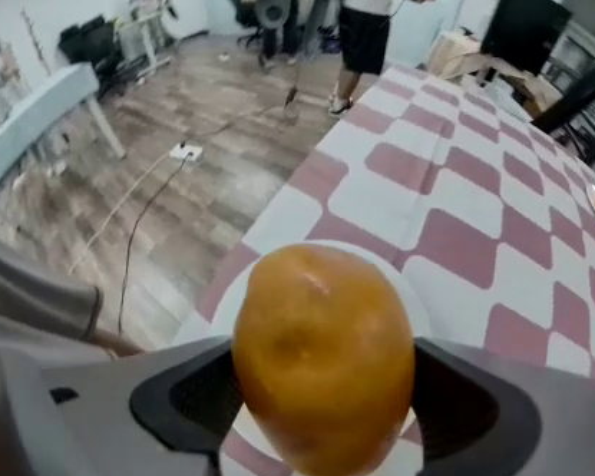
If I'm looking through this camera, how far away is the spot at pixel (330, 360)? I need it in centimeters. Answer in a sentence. The spot at pixel (330, 360) sits about 6.4 cm away.
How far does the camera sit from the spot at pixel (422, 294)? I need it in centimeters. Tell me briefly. Roughly 15.8 cm.
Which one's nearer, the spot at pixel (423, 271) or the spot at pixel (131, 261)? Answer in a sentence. That's the spot at pixel (423, 271).
